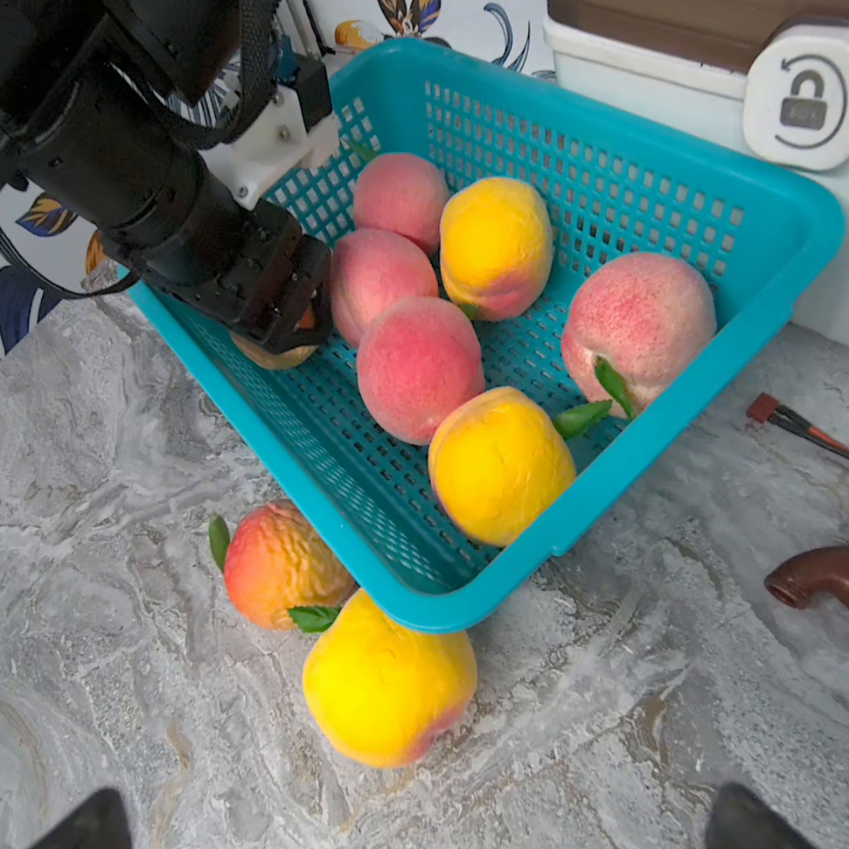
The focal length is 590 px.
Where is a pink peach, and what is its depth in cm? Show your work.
Location: (418, 354)
Edge pixels: (369, 411), (467, 320)
Size in pixels = sqrt((467 - 369)^2 + (411 - 320)^2) = 134 px
Actual size: about 7.5 cm
Depth = focal length * actual size / size in pixels = 590 * 7.5 / 134 = 33.0 cm
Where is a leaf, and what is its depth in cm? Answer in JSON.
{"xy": [313, 620], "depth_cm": 29.3}
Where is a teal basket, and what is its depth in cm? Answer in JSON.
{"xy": [639, 186], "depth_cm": 32.4}
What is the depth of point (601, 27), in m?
0.303
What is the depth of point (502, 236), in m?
0.353
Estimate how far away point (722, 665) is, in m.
0.283
